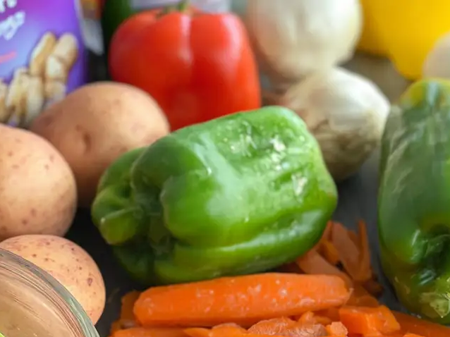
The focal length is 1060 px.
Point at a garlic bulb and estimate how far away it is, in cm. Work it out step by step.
Position in the image: (340, 117)
Edges: (314, 73), (365, 159)
Size in pixels = sqrt((365 - 314)^2 + (159 - 73)^2) = 100 px
True size: about 4.7 cm
Distance = focal length * true size / size in pixels = 1060 * 4.7 / 100 = 49.8 cm
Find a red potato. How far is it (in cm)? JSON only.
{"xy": [3, 179], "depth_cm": 44.1}
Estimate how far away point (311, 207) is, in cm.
46.7
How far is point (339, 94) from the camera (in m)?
0.505
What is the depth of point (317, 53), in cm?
54.6
